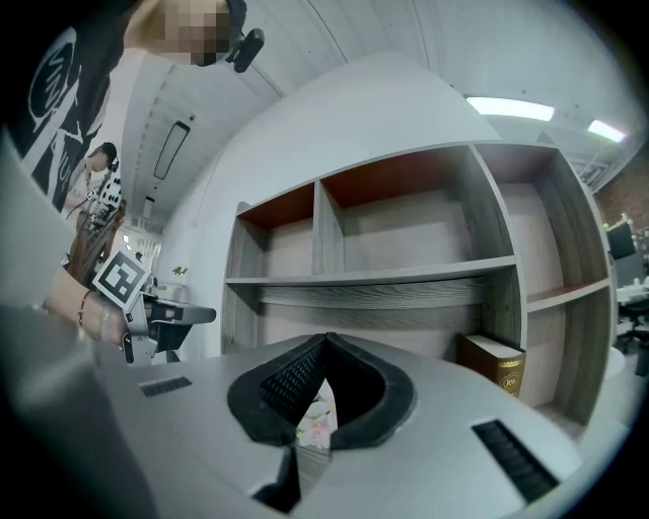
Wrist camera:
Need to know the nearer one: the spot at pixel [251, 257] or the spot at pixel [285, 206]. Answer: spot at pixel [285, 206]
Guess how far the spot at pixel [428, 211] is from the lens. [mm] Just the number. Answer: 308
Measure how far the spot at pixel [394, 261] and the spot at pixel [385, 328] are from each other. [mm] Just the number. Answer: 151
